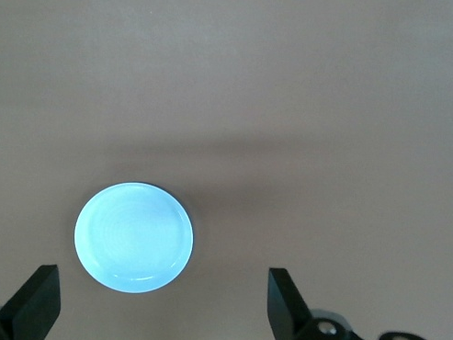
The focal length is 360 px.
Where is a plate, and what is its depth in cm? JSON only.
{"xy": [134, 229], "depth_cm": 57.1}
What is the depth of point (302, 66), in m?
0.54
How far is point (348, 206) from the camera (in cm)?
58.0
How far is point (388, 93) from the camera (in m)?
0.55
